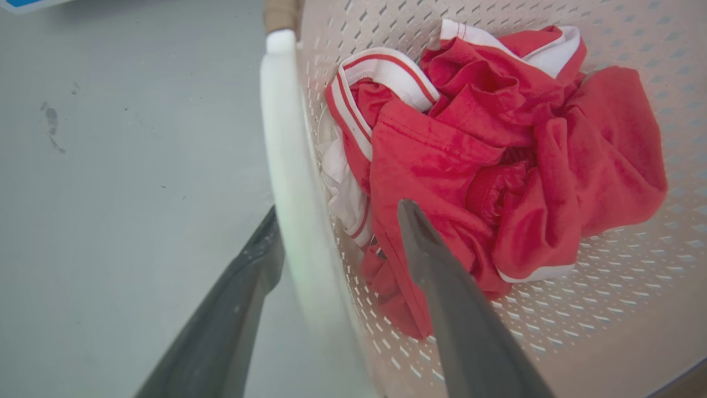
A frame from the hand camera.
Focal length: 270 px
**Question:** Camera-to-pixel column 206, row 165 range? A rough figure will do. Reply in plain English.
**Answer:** The estimated depth of pixel column 206, row 165 from the camera is 240 mm.

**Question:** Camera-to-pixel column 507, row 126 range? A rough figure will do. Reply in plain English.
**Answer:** The estimated depth of pixel column 507, row 126 from the camera is 195 mm.

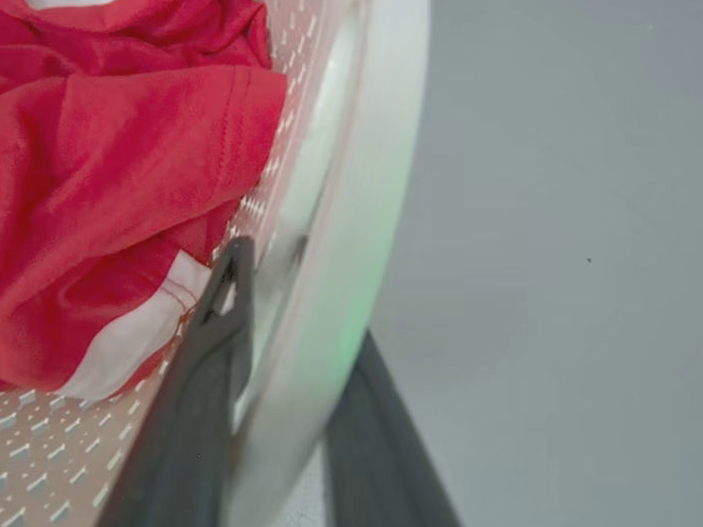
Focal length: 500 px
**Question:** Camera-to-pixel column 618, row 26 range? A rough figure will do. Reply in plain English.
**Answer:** The estimated depth of pixel column 618, row 26 from the camera is 257 mm.

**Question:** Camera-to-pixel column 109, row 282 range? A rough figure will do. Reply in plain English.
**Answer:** The estimated depth of pixel column 109, row 282 from the camera is 173 mm.

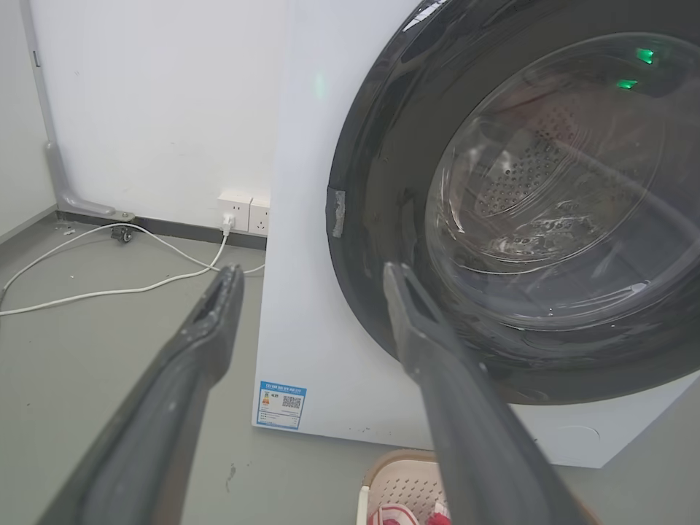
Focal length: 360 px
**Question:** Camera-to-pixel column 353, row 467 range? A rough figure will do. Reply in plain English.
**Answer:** The estimated depth of pixel column 353, row 467 from the camera is 595 mm.

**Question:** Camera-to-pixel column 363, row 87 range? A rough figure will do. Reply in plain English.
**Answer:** The estimated depth of pixel column 363, row 87 from the camera is 278 mm.

